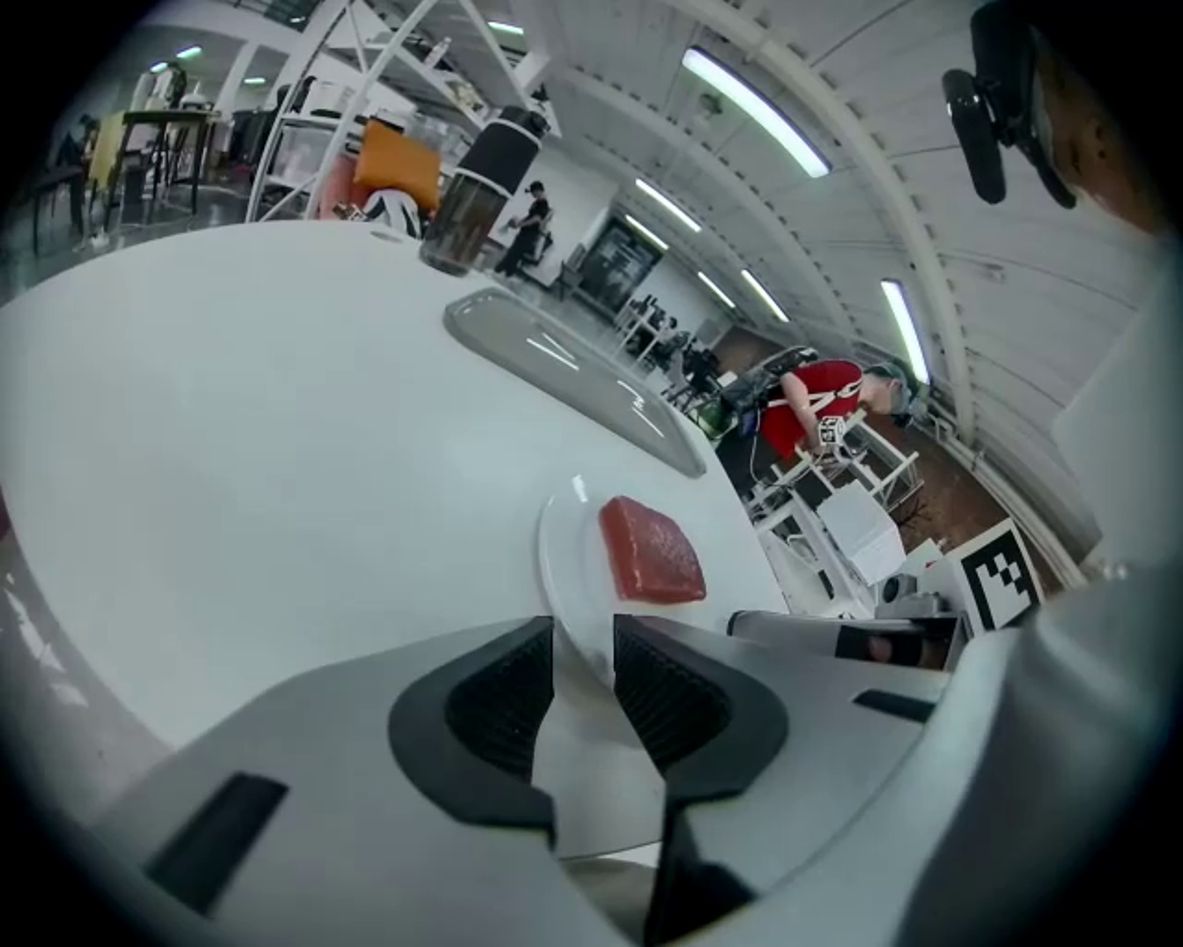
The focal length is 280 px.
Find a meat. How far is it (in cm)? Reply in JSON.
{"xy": [651, 553], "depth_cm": 14.9}
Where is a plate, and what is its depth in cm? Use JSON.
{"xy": [561, 542], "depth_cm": 13.8}
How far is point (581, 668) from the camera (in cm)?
10.0
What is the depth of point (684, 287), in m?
4.812
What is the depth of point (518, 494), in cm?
14.8
